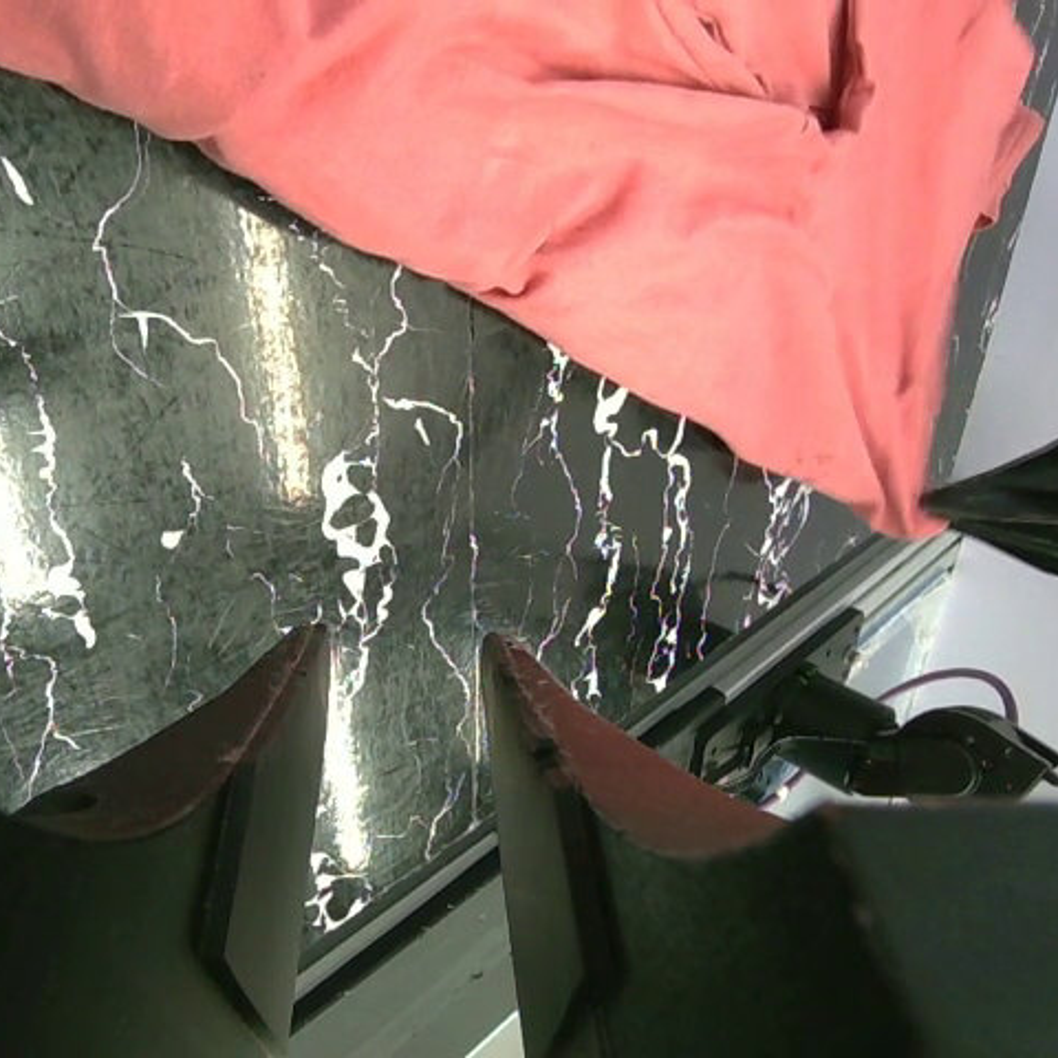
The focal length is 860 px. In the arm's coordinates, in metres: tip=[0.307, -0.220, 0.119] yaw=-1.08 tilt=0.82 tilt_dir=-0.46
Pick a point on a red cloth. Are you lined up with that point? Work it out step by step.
Red cloth: at (724, 197)
Spot straight below the gripper: (134, 479)
Gap right in the picture ≈ 0.227 m
Gap up in the picture ≈ 0.065 m
Picture right, in the arm's axes = (cos(yaw), sin(yaw)) = (cos(-1.08), sin(-1.08)) = (0.471, -0.882)
Picture up, in the arm's axes = (-sin(yaw), cos(yaw)) = (0.882, 0.471)
Move = gap right × picture right + gap up × picture up = 0.227 × (0.471, -0.882) + 0.065 × (0.882, 0.471) = (0.164, -0.170) m
New position = tip + move = (0.307, -0.220) + (0.164, -0.170) = (0.471, -0.390) m
Distance to move = √(0.164² + (-0.170)²) = 0.236 m
Lined up (within 0.02 m)? 0.236 ≥ 0.02, so no
